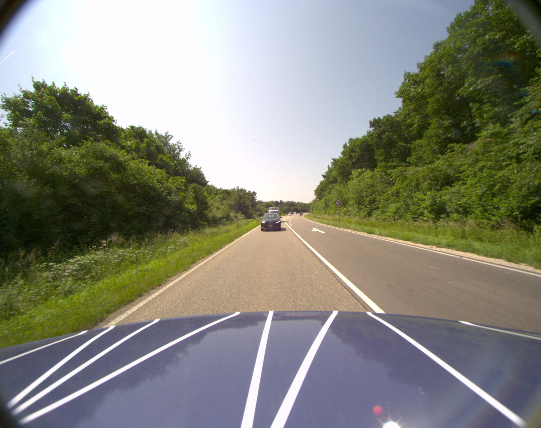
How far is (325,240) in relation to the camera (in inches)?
440

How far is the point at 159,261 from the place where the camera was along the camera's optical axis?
23.4 ft

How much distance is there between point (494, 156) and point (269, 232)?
52.9 ft

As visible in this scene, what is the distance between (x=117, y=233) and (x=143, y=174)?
16.4ft

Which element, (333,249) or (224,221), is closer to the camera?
(333,249)

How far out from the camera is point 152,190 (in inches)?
481

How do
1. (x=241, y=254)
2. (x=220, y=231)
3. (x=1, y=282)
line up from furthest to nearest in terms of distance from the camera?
1. (x=220, y=231)
2. (x=241, y=254)
3. (x=1, y=282)

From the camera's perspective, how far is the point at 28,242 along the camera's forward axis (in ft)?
19.9

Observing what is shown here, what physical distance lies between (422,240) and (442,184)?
8.01 m

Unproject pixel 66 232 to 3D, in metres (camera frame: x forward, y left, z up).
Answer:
(8.55, 9.22, -0.72)

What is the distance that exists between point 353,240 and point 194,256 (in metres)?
8.28

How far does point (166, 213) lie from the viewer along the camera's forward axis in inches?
512

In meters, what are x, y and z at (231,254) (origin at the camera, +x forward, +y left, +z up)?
(8.23, 1.75, -1.66)

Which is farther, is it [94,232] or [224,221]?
[224,221]

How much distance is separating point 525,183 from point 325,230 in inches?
436

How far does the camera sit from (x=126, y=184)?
10540mm

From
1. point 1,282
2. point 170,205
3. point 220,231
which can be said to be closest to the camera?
point 1,282

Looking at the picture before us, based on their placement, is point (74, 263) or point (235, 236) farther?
point (235, 236)

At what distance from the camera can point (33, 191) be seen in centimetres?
645

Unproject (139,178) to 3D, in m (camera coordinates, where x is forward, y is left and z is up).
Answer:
(11.16, 7.76, 2.18)

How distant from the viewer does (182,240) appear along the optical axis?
10.5 metres

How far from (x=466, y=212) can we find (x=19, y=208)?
19.5 m

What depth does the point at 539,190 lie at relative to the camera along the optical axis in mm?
7899
